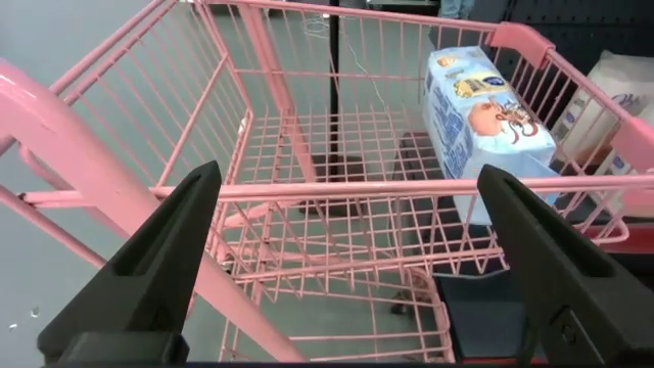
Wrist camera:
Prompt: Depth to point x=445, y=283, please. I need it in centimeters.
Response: 82.6 cm

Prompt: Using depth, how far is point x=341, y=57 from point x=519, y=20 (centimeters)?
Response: 138.0 cm

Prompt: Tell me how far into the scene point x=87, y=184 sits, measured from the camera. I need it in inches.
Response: 7.2 in

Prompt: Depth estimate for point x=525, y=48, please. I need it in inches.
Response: 17.1 in

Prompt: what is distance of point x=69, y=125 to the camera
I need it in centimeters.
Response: 16.1 cm

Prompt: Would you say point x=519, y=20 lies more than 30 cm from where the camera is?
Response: yes

